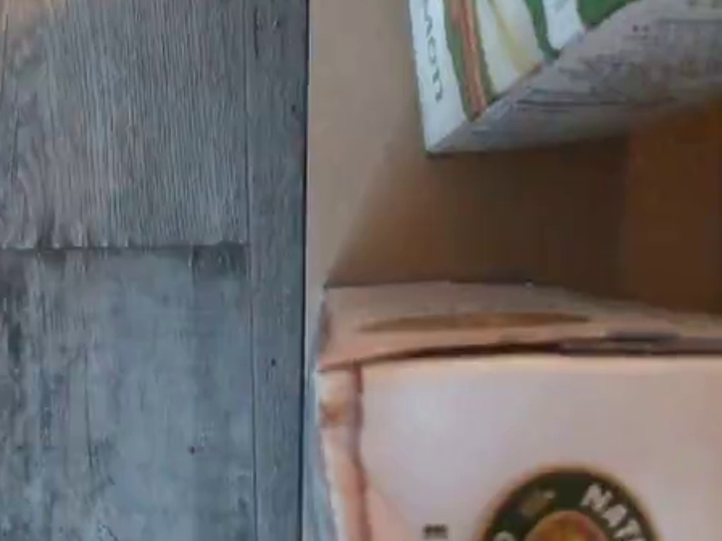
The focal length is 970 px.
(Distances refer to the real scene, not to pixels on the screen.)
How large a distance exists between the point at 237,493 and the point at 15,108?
176 mm

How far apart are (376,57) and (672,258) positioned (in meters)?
0.112

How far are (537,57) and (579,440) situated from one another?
0.077 metres

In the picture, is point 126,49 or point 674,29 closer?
point 674,29

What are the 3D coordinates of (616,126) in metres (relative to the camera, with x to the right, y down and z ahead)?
(0.069, -0.039, 0.266)

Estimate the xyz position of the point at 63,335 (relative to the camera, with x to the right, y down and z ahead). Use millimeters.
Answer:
(-117, 26, 381)

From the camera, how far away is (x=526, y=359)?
0.107 metres

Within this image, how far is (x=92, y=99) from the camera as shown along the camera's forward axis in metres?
0.381

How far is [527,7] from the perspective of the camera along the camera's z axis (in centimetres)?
16.1

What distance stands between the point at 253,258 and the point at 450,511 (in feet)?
0.929

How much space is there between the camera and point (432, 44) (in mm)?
256

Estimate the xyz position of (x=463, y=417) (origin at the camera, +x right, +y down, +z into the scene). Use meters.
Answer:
(0.011, 0.016, 0.106)

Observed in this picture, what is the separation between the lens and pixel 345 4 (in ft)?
1.000

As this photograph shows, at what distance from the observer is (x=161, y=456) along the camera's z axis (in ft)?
1.256

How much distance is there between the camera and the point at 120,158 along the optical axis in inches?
15.03

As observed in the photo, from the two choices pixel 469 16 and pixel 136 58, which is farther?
pixel 136 58

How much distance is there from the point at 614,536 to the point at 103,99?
1.042 feet

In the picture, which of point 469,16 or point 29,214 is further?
point 29,214

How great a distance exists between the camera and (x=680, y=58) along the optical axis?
155 mm

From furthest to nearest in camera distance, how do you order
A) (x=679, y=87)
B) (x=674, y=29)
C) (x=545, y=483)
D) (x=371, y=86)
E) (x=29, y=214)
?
1. (x=29, y=214)
2. (x=371, y=86)
3. (x=679, y=87)
4. (x=674, y=29)
5. (x=545, y=483)

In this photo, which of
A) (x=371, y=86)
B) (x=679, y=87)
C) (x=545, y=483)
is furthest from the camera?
(x=371, y=86)

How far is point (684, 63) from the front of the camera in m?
0.160
